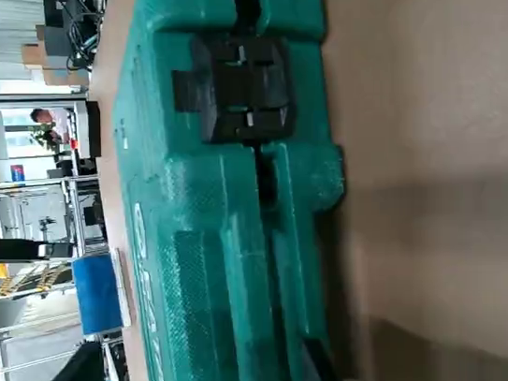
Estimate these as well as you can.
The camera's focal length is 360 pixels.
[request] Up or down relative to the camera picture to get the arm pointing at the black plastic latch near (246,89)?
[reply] Nudge it up.
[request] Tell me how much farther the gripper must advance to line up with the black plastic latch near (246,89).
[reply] About 1.4 centimeters, forward only.
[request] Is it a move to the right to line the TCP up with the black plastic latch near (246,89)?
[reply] Yes
